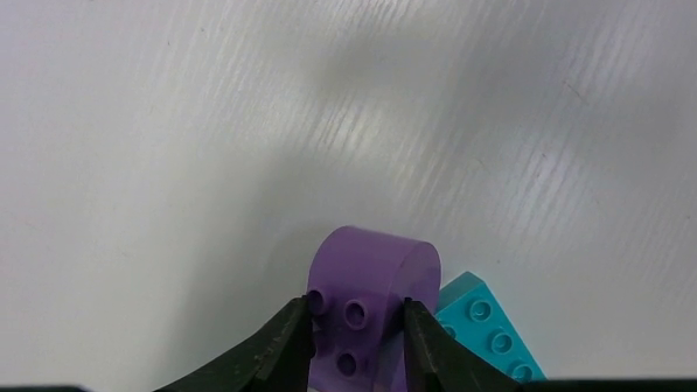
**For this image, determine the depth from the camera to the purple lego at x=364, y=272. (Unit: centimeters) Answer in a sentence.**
The estimated depth of the purple lego at x=364, y=272 from the camera is 14.3 cm.

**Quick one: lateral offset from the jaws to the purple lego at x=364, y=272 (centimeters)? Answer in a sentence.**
The left-right offset of the purple lego at x=364, y=272 with respect to the end effector is 0.3 cm right.

